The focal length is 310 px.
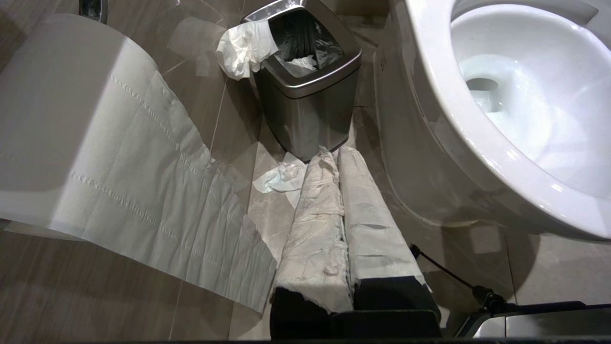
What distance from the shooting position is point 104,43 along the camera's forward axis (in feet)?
0.481

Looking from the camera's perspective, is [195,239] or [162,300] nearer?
[195,239]

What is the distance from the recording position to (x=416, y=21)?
420 mm

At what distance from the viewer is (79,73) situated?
13.8 cm

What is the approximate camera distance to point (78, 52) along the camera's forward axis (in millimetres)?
140

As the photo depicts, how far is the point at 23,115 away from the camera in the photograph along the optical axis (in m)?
0.125

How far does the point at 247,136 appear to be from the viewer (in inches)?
28.75

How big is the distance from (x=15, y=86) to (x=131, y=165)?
2.19 inches

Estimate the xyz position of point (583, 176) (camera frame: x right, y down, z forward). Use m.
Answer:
(0.385, -0.003, 0.422)

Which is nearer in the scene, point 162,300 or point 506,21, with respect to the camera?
point 162,300

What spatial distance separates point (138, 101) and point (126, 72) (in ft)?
0.049

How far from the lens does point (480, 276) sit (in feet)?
2.167

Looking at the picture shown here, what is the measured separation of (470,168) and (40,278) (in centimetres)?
41.6

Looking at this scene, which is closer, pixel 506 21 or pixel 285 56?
pixel 506 21

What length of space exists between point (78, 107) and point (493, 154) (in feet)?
1.190

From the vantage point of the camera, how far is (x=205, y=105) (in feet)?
1.594

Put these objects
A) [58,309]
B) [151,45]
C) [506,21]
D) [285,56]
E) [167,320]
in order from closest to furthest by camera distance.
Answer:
[58,309]
[151,45]
[167,320]
[506,21]
[285,56]

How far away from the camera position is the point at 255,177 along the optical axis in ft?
2.609

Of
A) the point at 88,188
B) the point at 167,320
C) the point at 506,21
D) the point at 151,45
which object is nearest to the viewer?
the point at 88,188

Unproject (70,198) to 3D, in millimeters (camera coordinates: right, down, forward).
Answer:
(-99, 8, 127)

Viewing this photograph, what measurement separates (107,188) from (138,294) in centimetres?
24.1

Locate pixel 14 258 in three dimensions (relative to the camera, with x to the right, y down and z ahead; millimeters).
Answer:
(-190, 52, 196)

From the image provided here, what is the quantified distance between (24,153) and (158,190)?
2.76 inches
